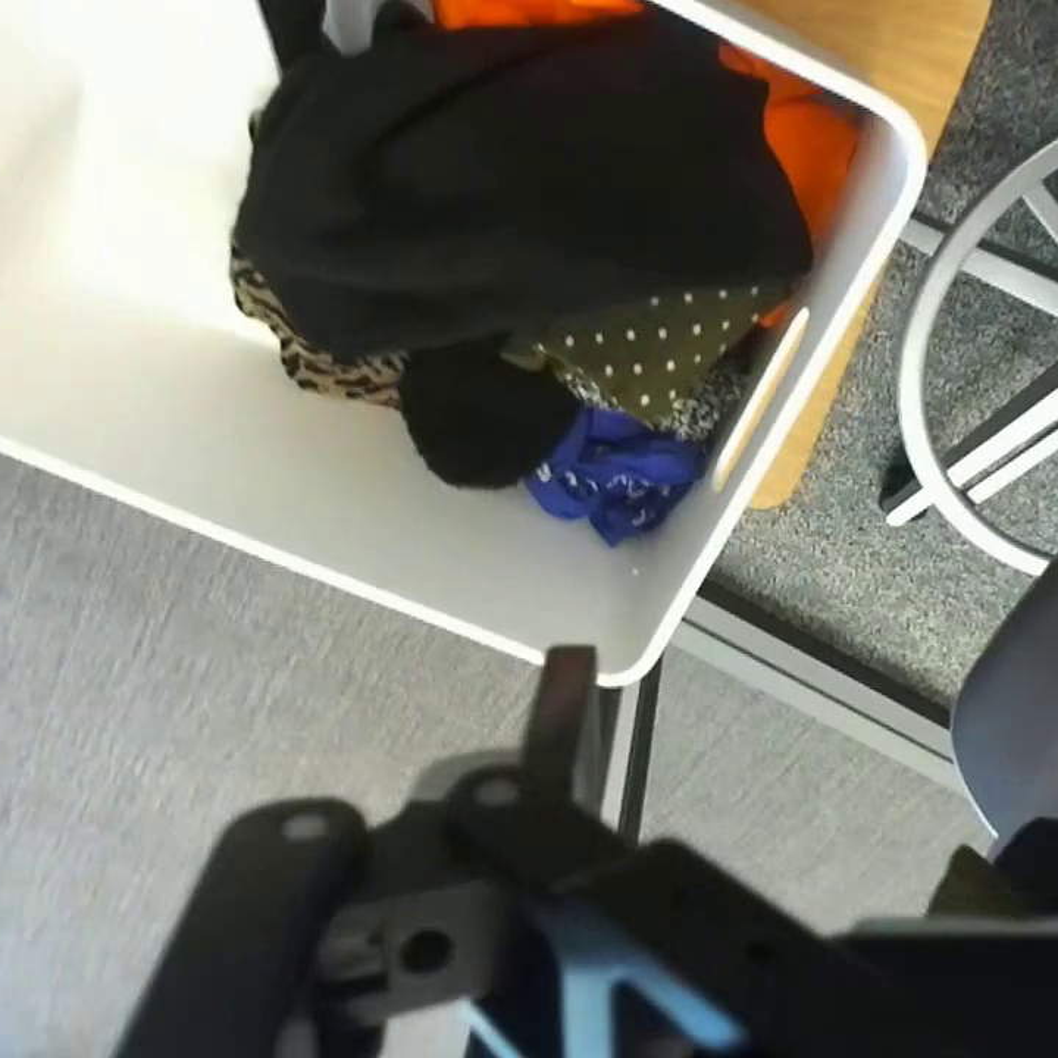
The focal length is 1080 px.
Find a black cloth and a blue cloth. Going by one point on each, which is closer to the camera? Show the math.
Black cloth: at (515, 178), depth ~ 44.9 cm
Blue cloth: at (619, 472), depth ~ 57.4 cm
Compare the depths: 44.9 < 57.4
Closer to the camera: black cloth
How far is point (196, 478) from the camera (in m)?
0.52
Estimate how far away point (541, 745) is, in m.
0.13
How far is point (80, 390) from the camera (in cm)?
52.8
